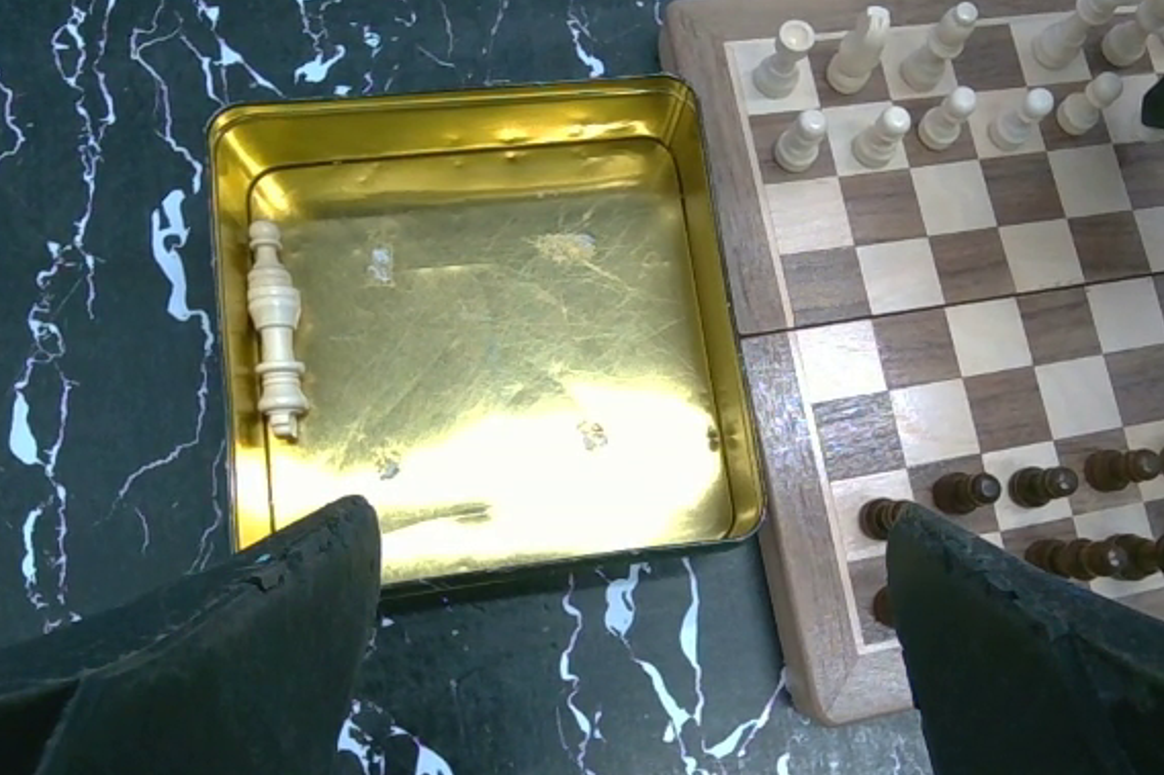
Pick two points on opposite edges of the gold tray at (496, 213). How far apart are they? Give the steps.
True span ≈ 16.9 cm
Opposite edges: (467, 93), (502, 566)
Span in pixels = √((502 - 467)² + (566 - 93)²) = 474 px
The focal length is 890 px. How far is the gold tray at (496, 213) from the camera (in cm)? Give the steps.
Distance from the camera = focal length × true span / span in pixels = 890 × 16.9 / 474 = 31.7 cm
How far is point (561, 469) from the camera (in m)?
0.33
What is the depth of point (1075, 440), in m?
0.34
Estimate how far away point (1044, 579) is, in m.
0.11
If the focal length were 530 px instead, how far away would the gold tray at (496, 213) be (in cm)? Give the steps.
Distance from the camera = focal length × true span / span in pixels = 530 × 16.9 / 474 = 18.9 cm
